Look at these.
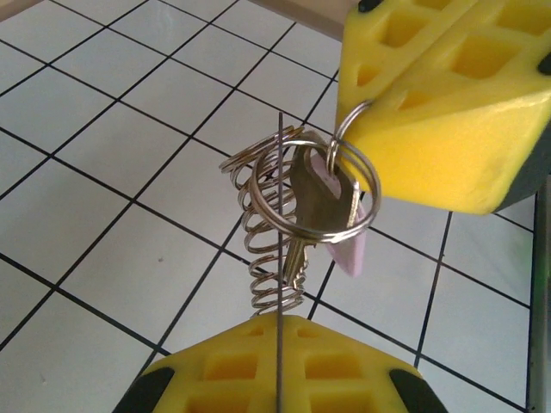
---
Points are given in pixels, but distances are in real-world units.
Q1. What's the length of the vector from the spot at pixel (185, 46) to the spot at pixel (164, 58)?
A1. 0.037 metres

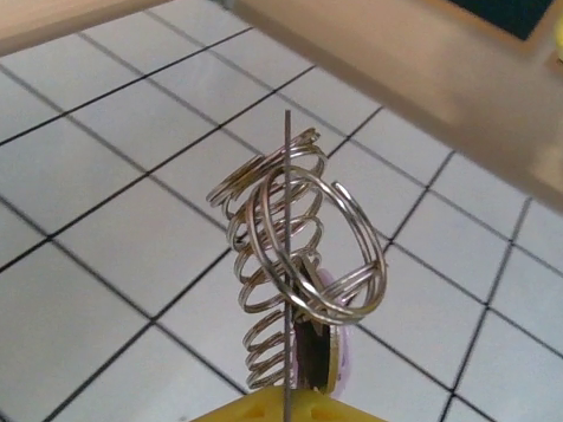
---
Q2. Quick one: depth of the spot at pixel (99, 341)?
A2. 0.294 metres

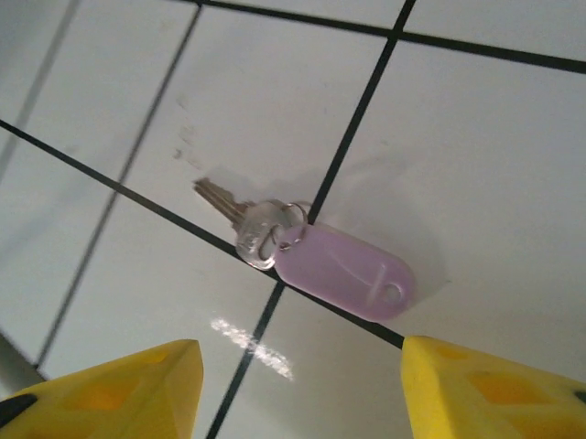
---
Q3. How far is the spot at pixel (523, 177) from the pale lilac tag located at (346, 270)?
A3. 0.061 metres

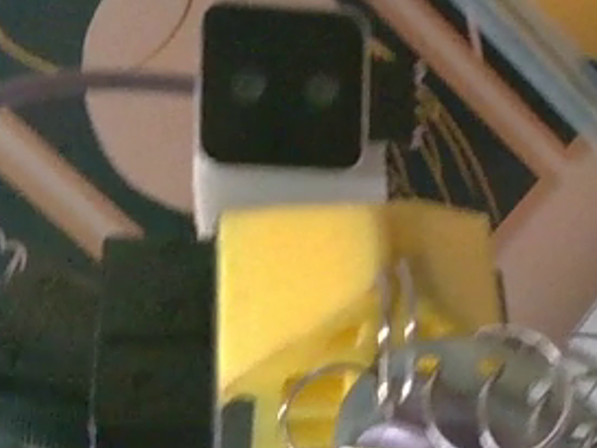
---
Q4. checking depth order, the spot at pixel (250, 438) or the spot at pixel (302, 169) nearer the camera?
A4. the spot at pixel (250, 438)

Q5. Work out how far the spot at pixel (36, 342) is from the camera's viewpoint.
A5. 0.269 metres

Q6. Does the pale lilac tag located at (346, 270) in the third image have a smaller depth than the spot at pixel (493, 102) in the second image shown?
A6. yes

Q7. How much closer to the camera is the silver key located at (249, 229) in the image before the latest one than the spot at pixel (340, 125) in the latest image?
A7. 0.084 metres

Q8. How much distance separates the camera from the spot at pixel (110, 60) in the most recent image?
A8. 0.804 metres

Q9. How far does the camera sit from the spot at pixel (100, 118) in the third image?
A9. 0.189 metres

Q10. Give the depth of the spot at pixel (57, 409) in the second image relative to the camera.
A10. 0.261 metres

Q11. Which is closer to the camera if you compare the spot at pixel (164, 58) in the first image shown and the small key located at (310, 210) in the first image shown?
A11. the small key located at (310, 210) in the first image shown

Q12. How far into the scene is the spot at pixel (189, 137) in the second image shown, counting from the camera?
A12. 0.447 metres

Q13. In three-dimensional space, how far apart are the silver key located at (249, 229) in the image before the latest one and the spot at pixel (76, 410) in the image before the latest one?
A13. 0.086 metres

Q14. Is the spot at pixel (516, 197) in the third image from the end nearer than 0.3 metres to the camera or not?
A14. no

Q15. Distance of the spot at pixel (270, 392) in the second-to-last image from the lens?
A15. 0.129 metres

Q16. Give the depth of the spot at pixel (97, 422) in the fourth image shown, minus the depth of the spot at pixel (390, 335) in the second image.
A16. -0.161 metres

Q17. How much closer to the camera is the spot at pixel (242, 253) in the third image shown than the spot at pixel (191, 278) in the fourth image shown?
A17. 0.064 metres

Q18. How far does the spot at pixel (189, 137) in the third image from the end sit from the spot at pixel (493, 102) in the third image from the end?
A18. 0.382 metres

